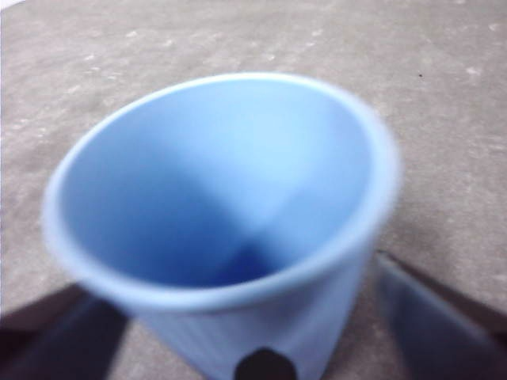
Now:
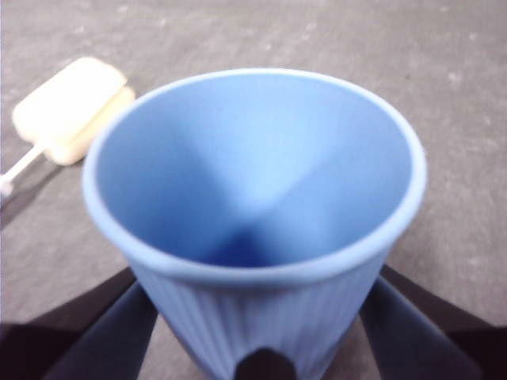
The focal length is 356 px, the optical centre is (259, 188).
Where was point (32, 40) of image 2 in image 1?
[45, 71]
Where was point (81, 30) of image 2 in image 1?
[91, 57]
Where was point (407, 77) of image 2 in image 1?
[420, 75]
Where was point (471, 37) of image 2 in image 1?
[491, 27]
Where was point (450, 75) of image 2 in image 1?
[468, 70]
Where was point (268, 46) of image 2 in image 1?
[272, 56]
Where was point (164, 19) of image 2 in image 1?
[170, 39]
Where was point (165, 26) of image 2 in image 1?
[171, 46]
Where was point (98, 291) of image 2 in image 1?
on the gripper
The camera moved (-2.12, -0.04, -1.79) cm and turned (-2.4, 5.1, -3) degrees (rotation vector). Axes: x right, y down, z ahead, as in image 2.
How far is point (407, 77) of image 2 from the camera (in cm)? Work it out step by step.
Match in image 1: (420, 75)
Lens distortion: small
With the camera's turn undone = (420, 75) rotated by (2.4, -5.1, 3) degrees = (391, 70)
Parallax in x = 391 - 407 = -16 px
Pixels from centre = 391 - 259 = 132 px
Depth = (focal length · move right - pixels from centre · move ahead) / parallax = (356 · (-2.12) - 132 · (-1.79)) / (-16) = (-754.72 - (-236.28)) / (-16) = -518.44 / (-16) = 32.4 cm
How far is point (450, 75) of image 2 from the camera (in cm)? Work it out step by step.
Match in image 1: (468, 70)
Lens distortion: small
With the camera's turn undone = (468, 70) rotated by (2.4, -5.1, 3) degrees = (436, 69)
Parallax in x = 436 - 450 = -14 px
Pixels from centre = 436 - 259 = 177 px
Depth = (focal length · move right - pixels from centre · move ahead) / parallax = (356 · (-2.12) - 177 · (-1.79)) / (-14) = (-754.72 - (-316.83)) / (-14) = -437.89 / (-14) = 31.3 cm
